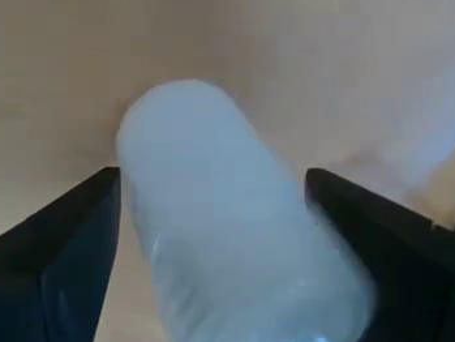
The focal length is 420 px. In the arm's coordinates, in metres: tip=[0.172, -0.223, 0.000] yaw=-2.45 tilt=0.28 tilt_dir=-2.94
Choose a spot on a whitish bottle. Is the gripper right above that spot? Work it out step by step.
Whitish bottle: at (210, 214)
Going straight down, the gripper lands at: (216, 194)
Offset right in the image ~ -0.008 m
Offset up in the image ~ 0.011 m, after correcting for the viewing angle (in raw pixels, the point is below the landing spot)
Image right, in the arm's axes = (cos(yaw), sin(yaw)) = (cos(-2.45), sin(-2.45)) = (-0.770, -0.638)
Image up, in the arm's axes = (-sin(yaw), cos(yaw)) = (0.638, -0.770)
Move = offset right * image right + offset up * image up = -0.008 * (-0.770, -0.638) + 0.011 * (0.638, -0.770) = (0.013, -0.003) m
New position = tip + move = (0.172, -0.223) + (0.013, -0.003) = (0.185, -0.226) m
Distance to move = sqrt(0.013**2 + (-0.003)**2) = 0.013 m
Lined up (within 0.02 m)? 0.013 < 0.02, so yes
